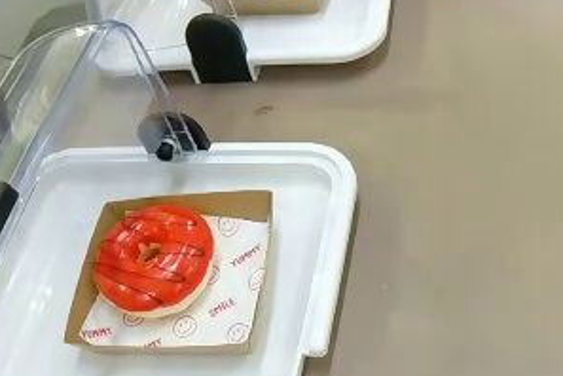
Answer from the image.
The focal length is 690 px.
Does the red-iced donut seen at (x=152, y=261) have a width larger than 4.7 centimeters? Yes.
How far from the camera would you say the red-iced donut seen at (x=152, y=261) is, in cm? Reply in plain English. The camera sees the red-iced donut seen at (x=152, y=261) at a depth of 49.9 centimeters.
